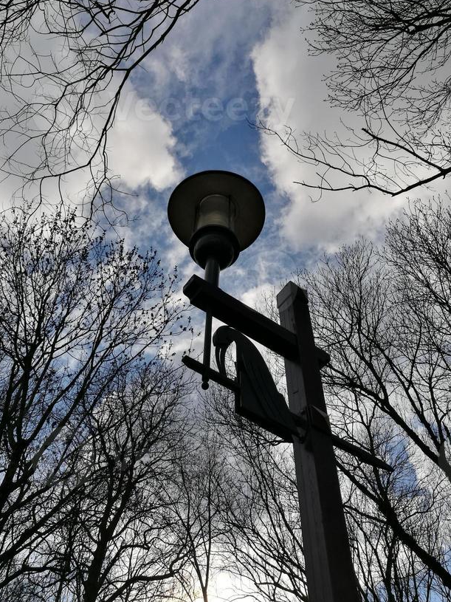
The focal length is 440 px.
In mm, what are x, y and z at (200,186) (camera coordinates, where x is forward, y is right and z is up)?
(2749, -157, 720)

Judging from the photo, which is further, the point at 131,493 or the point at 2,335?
the point at 131,493

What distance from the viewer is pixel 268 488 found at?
9163 millimetres

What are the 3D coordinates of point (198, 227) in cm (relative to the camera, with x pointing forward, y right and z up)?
(258, -16, 43)

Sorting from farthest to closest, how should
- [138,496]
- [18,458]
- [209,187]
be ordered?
1. [138,496]
2. [18,458]
3. [209,187]

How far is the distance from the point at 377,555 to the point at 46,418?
19.7ft

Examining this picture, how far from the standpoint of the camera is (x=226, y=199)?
2.73 metres

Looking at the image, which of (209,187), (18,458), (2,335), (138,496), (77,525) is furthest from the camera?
(138,496)

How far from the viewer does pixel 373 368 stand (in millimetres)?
7765

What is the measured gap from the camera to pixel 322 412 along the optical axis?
6.40 feet

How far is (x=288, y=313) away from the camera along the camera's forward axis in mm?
2446

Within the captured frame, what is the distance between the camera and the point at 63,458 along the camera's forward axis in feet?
21.0

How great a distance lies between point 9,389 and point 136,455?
3.44 meters

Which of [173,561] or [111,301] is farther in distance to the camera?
[173,561]

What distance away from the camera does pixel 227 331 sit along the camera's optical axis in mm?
2042

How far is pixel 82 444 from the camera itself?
6739 mm

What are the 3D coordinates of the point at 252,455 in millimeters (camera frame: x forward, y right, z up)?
(9501, 573, -3306)

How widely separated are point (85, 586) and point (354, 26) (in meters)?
9.75

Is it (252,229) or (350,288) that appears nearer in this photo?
(252,229)

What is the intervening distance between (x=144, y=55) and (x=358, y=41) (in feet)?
6.57

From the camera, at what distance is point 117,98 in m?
3.30

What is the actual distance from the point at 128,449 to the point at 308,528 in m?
8.22

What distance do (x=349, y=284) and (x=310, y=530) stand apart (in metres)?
7.62
